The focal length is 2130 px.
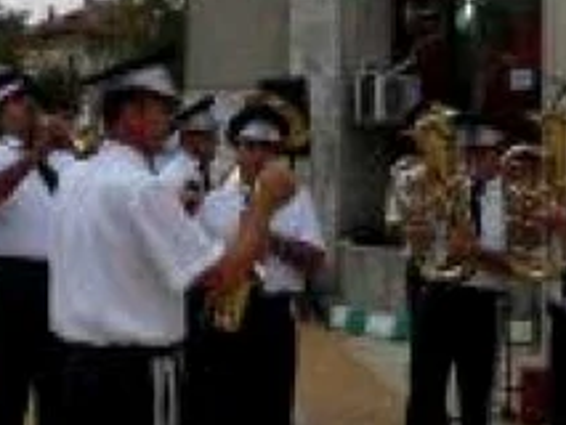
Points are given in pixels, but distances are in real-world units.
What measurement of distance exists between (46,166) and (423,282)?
1.80 m

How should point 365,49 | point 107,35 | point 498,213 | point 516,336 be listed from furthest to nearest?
point 107,35, point 365,49, point 516,336, point 498,213

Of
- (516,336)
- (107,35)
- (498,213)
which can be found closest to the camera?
(498,213)

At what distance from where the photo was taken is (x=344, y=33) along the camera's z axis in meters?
17.8

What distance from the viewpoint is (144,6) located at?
3497cm

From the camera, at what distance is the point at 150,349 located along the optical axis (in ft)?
21.3

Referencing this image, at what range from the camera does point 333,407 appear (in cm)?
1323

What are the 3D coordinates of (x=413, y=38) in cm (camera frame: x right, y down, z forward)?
(111, -149, 1816)

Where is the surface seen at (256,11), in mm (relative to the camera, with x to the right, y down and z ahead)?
(-241, -1824, 19342)

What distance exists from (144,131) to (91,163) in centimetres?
19

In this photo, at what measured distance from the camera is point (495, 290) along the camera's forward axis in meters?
9.70

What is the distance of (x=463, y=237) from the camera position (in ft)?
31.0

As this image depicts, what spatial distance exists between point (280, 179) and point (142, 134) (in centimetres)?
45

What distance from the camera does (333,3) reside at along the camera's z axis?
699 inches

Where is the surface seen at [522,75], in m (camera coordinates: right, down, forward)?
(1.94, -1.11, 17.22)

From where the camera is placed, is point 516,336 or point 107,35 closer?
point 516,336

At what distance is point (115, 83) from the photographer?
6693 mm

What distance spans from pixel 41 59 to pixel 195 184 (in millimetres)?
28877

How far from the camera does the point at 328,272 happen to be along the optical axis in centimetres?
1770

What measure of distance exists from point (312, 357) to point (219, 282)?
908cm

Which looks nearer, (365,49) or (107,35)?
(365,49)

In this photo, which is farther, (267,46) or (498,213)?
(267,46)

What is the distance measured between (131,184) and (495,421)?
6.62m
